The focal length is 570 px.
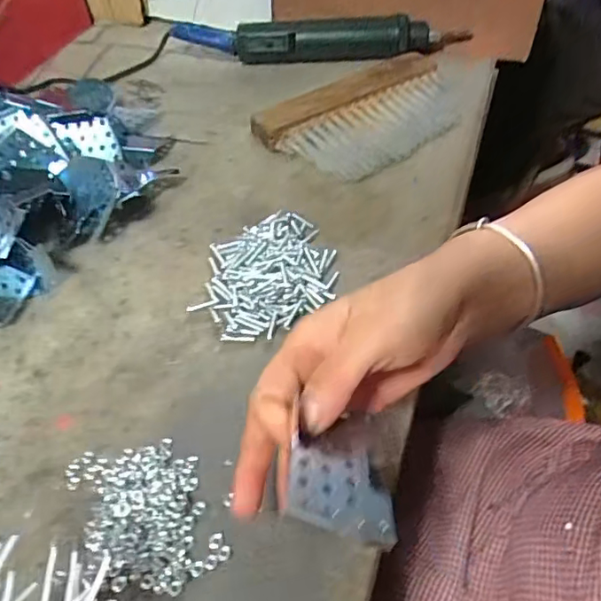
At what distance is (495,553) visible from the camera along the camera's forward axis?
0.46 m

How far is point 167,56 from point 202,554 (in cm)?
56.6

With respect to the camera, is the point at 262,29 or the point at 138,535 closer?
the point at 138,535

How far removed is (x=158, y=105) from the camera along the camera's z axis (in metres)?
0.59

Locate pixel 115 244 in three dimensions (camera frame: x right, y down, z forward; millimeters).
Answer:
(-148, -45, 453)

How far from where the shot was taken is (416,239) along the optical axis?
1.438 ft

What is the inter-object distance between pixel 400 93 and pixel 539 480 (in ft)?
1.23

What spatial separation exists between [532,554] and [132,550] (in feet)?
0.89

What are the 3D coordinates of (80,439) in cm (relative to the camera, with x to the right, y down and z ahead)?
(-13.3, 8.4, 34.3)

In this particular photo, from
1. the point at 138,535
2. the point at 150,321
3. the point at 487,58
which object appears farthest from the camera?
the point at 487,58

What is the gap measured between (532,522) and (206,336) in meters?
0.27

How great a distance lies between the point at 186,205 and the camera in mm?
485

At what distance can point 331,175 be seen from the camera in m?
0.50

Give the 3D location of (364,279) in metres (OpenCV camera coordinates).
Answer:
(0.047, -0.015, 0.418)

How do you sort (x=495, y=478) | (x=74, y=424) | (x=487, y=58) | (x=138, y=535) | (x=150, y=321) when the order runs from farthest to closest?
(x=487, y=58), (x=495, y=478), (x=150, y=321), (x=74, y=424), (x=138, y=535)

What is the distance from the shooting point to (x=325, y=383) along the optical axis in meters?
0.26

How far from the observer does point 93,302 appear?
0.41 metres

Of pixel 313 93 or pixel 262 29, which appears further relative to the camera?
pixel 262 29

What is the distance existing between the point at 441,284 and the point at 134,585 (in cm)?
21.4

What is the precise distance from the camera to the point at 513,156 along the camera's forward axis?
103.7 cm

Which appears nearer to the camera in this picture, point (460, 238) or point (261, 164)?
point (460, 238)

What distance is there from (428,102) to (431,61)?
0.07m

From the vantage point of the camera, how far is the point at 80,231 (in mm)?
452
